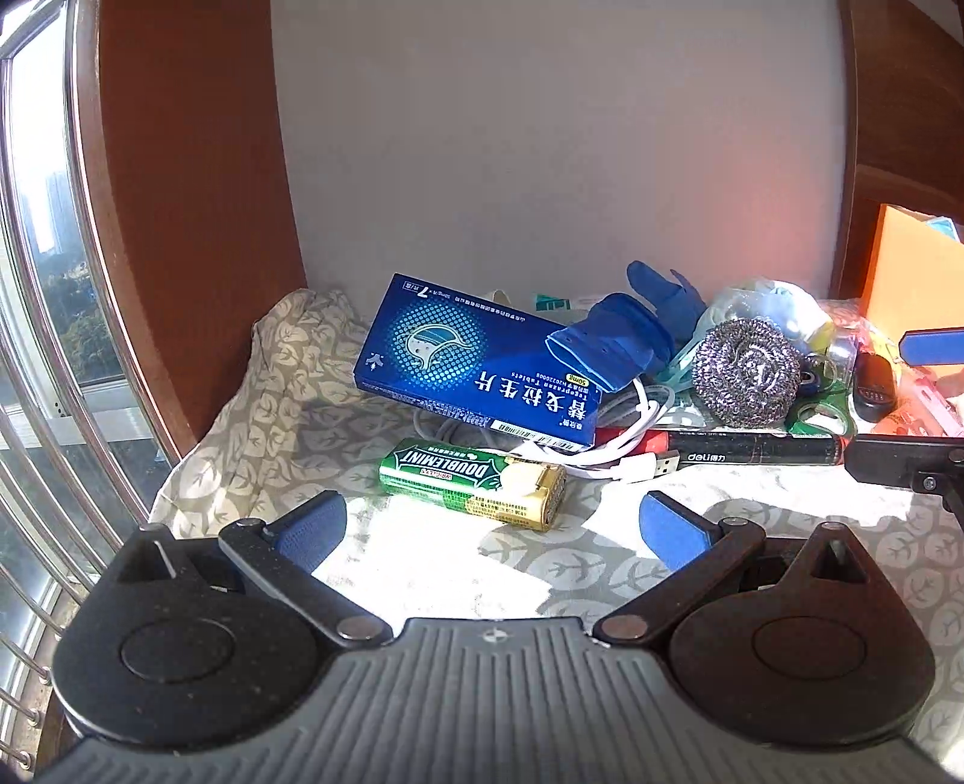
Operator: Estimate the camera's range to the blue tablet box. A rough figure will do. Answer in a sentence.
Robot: It's about 16 cm away.
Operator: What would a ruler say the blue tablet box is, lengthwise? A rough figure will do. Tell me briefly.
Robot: About 9 cm.
